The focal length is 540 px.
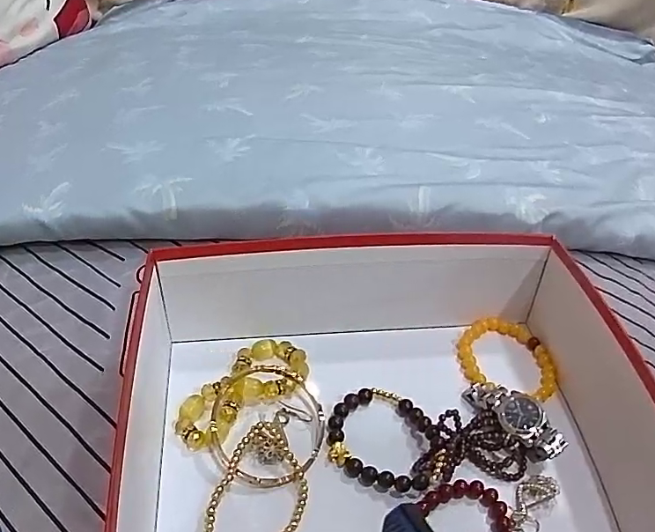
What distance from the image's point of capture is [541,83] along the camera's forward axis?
67.3 centimetres

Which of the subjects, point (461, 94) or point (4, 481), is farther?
point (461, 94)

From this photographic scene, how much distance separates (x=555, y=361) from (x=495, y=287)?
56 millimetres

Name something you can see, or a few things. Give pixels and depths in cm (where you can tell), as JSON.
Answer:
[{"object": "orange bracelet", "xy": [504, 358]}, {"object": "watch", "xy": [518, 416], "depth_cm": 24.7}, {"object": "gold chain", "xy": [260, 513]}]

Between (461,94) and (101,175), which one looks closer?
(101,175)

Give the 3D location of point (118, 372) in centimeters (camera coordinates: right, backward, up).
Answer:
(-11.4, -27.6, -5.7)

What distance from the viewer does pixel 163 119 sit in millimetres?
480

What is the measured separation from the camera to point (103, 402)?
0.258m

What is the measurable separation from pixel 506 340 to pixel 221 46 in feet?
1.881

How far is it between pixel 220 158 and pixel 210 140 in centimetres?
3.7

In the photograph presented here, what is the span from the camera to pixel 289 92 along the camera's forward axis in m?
0.544

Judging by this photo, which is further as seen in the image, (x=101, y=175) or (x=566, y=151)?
(x=566, y=151)

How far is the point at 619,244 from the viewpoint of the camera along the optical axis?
0.395 metres

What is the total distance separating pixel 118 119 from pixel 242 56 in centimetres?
23.7

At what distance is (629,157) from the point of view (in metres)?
0.514

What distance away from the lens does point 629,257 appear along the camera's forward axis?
16.25 inches

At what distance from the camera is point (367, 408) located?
27.0cm

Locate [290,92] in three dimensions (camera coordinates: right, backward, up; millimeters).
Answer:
(-31, -543, 180)
